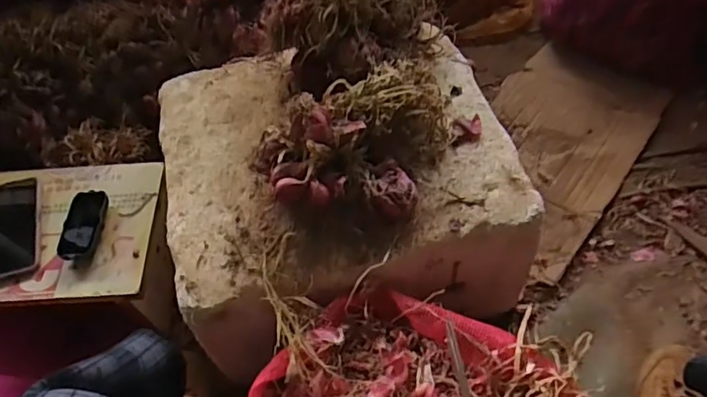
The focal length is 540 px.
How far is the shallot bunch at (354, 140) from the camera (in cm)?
64.6
